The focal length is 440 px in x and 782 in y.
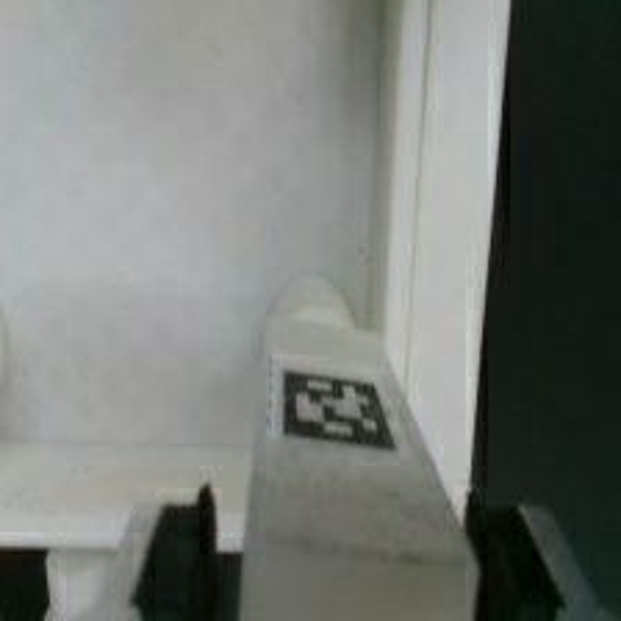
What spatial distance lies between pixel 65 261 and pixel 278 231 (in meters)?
0.067

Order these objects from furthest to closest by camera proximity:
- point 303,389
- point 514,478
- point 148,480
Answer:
point 514,478 > point 148,480 > point 303,389

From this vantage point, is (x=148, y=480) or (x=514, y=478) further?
(x=514, y=478)

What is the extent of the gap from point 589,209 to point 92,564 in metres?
0.172

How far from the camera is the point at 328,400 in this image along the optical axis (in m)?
0.086

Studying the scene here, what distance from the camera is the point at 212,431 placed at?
0.148 m

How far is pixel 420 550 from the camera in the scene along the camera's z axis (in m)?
0.063

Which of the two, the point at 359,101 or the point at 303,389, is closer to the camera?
the point at 303,389

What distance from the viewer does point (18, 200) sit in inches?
5.27

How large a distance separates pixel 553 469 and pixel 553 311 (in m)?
0.034

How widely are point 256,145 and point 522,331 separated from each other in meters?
0.098

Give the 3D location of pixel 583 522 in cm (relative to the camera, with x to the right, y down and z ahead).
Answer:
(10.1, 4.6, 16.5)

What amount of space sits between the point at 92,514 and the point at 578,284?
16.0cm

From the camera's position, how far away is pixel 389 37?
12.3cm

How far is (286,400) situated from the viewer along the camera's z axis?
0.083 meters

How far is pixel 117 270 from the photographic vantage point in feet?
0.455

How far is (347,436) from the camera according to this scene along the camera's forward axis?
0.076 metres

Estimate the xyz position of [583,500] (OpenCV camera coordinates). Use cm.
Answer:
(10.0, 4.1, 16.4)

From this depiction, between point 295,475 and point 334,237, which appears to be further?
point 334,237

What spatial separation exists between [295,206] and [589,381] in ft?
0.363

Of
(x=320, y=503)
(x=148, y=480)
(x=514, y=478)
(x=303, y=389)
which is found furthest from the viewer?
(x=514, y=478)

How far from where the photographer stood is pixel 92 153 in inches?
5.25

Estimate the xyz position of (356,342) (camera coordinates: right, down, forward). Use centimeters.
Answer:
(1.0, 0.5, 10.5)
